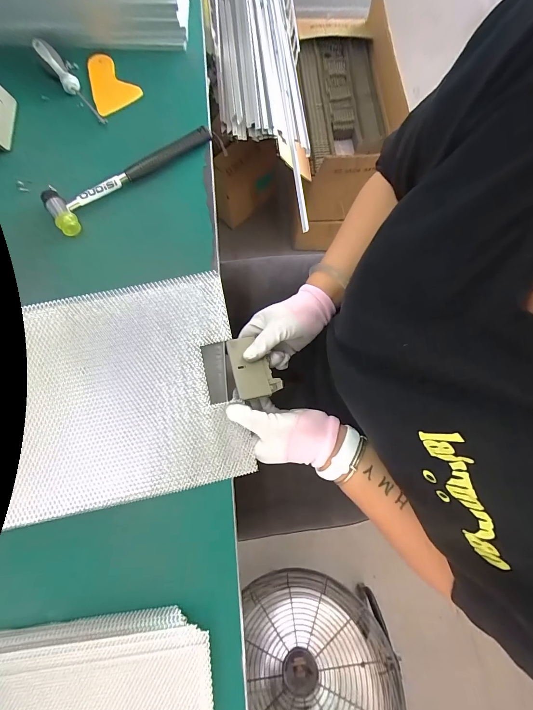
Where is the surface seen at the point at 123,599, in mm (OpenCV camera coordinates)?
(-159, 273, 349)

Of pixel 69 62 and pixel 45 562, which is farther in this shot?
pixel 69 62

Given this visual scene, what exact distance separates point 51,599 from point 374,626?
0.797m

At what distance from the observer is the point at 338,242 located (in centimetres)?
41.9

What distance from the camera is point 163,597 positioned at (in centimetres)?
35.4

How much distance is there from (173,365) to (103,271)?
240mm

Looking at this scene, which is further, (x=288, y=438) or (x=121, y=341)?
(x=121, y=341)

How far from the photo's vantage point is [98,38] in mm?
464

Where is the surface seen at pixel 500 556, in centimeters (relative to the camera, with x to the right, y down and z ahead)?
(15.1, 13.0, 20.3)

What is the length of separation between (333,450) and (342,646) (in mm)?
716

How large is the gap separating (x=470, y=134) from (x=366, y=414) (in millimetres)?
225

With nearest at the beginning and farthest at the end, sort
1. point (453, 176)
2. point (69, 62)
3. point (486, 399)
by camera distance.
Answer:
point (486, 399)
point (453, 176)
point (69, 62)

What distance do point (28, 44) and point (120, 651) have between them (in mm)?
786

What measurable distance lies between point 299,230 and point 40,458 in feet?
3.303

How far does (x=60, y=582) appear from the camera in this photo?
35.5 centimetres

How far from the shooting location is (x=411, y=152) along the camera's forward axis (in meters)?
0.304

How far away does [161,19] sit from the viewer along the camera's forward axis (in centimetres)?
44.9

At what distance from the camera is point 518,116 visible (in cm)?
18.7

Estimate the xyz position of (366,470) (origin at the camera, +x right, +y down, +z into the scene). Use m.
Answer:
(0.110, 0.128, 0.345)

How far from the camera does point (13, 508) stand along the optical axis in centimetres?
34.9

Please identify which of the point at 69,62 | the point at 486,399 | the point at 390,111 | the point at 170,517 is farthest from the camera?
the point at 390,111

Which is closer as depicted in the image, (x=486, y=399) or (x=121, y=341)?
(x=486, y=399)

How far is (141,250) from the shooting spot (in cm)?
50.9
